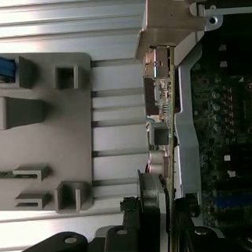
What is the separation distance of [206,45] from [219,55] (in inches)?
0.85

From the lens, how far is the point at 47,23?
405mm

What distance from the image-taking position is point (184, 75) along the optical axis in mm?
252

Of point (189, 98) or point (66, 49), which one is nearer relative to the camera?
point (189, 98)

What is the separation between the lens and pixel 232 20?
0.820 feet

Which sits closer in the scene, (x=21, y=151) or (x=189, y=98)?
(x=189, y=98)

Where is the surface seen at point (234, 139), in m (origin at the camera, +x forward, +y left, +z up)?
(0.390, -0.139, -0.017)

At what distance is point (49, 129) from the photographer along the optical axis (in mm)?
407

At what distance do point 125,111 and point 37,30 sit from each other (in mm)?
158

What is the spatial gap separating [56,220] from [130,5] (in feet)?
1.00

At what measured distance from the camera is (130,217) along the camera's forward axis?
0.423 ft

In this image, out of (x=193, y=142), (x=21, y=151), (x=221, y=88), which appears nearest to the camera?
(x=193, y=142)

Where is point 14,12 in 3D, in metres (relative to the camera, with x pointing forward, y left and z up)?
(0.405, 0.147, 0.150)

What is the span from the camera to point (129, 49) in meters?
0.40

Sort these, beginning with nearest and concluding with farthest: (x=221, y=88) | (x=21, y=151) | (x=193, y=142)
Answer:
1. (x=193, y=142)
2. (x=221, y=88)
3. (x=21, y=151)

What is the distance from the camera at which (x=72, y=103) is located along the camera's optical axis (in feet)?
1.33

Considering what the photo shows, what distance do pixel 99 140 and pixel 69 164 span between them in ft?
0.17

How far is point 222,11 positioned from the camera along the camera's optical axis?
0.768ft

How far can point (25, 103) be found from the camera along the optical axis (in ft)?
1.09

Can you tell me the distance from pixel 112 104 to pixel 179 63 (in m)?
0.18

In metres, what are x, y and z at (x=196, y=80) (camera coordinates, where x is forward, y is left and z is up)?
(0.385, -0.089, 0.058)

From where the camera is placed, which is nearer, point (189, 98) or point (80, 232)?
point (189, 98)

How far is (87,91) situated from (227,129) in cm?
18.8
